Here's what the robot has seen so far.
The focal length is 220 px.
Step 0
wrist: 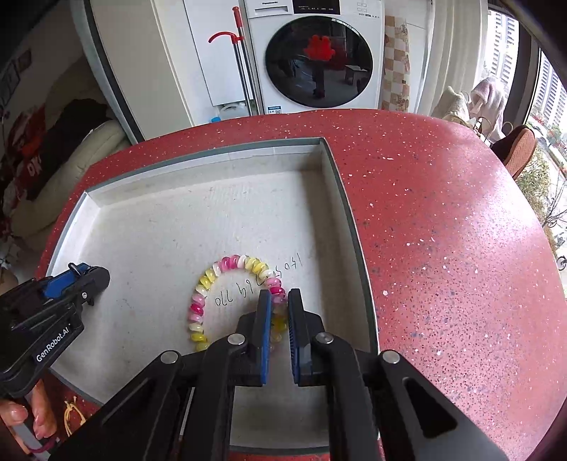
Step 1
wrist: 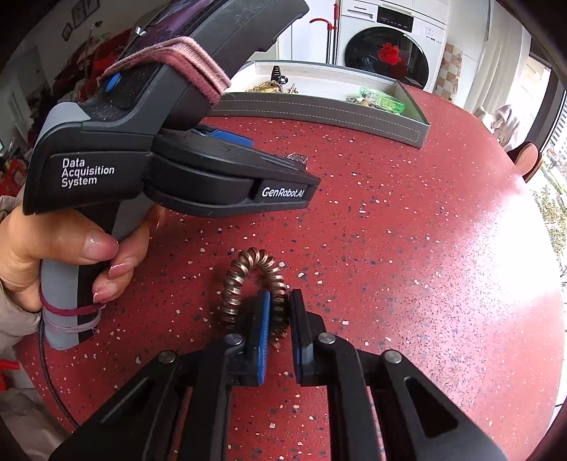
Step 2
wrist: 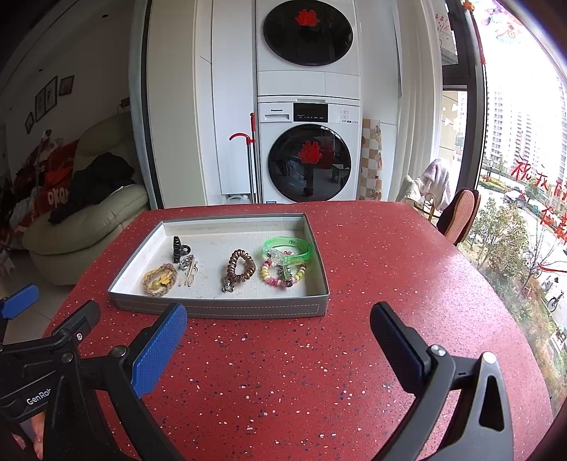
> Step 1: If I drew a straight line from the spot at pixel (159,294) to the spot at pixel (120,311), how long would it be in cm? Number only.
3.9
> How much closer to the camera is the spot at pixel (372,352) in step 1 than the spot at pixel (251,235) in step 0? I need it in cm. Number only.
5.1
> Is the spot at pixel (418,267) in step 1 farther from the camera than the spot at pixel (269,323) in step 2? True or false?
False
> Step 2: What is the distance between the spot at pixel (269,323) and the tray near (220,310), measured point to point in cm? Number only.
5.9
